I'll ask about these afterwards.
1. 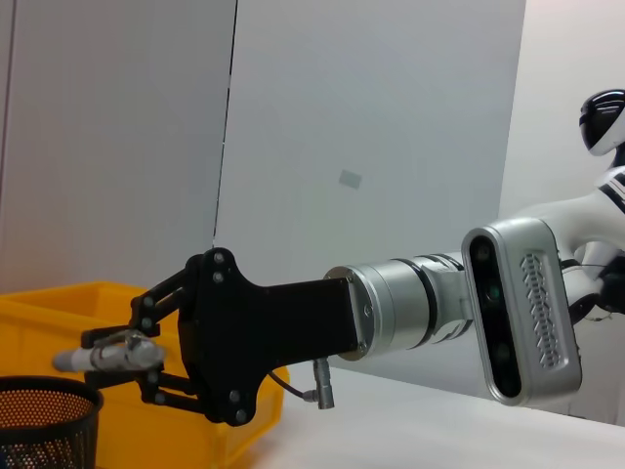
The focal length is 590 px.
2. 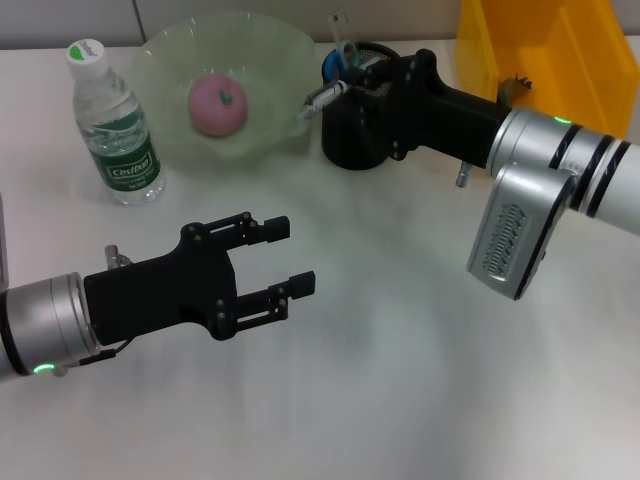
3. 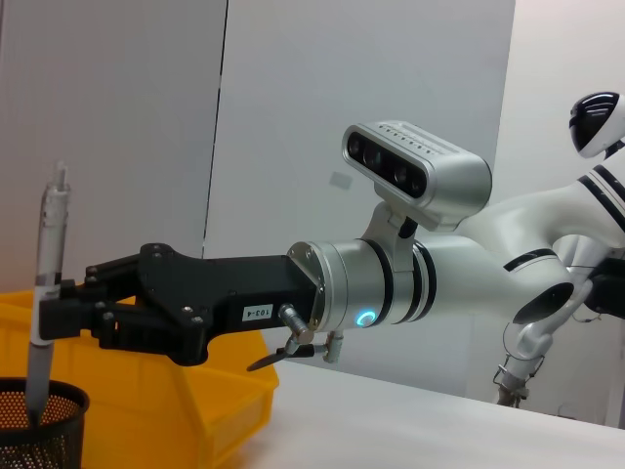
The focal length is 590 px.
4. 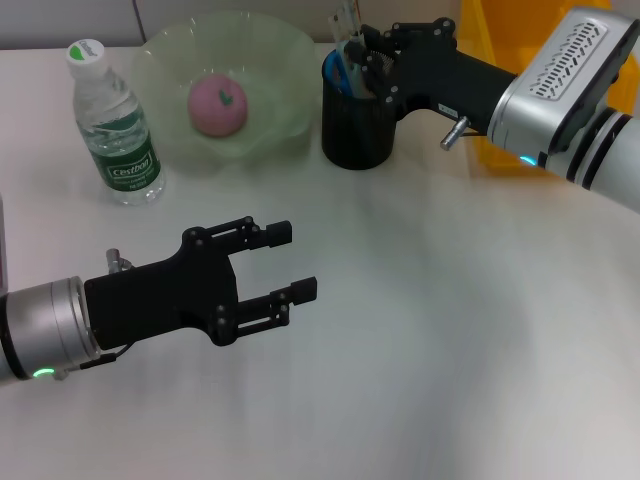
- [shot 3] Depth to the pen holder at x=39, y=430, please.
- Approximately 0.29 m.
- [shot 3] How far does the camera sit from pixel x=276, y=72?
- Approximately 0.84 m.
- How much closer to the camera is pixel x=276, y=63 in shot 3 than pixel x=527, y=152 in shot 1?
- 1.46 m.
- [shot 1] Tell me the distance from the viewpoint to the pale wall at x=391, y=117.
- Approximately 0.81 m.
